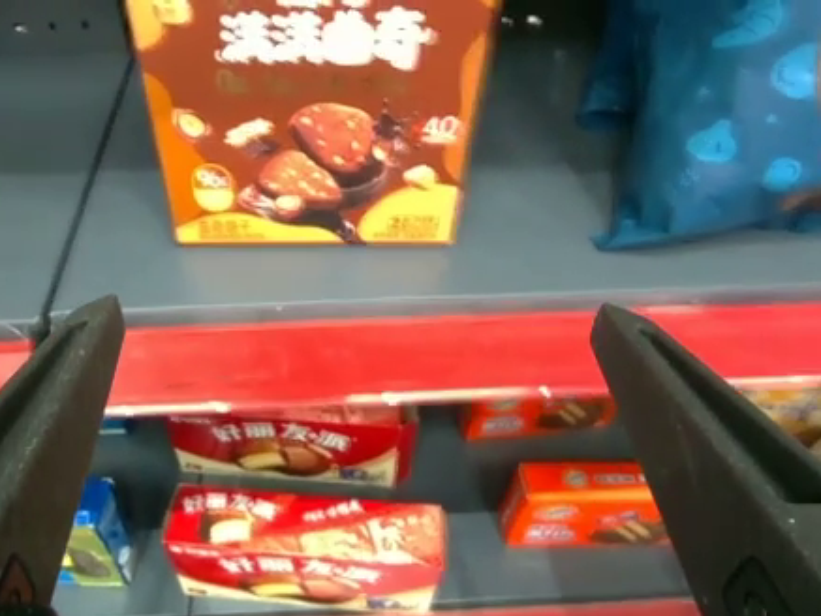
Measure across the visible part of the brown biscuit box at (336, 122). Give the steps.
Real size ≈ 13.4 cm
Opposite edges: (153, 122), (474, 122)
Size in pixels = 474 - 153 = 321 px
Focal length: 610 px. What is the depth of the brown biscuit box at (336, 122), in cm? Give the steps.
Distance from the camera = focal length * real size / size in pixels = 610 * 13.4 / 321 = 25.5 cm
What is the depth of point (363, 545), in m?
0.502
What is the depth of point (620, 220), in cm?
30.4
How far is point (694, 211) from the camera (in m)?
0.275
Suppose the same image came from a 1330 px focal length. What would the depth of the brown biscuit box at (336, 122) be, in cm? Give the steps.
Distance from the camera = focal length * real size / size in pixels = 1330 * 13.4 / 321 = 55.5 cm
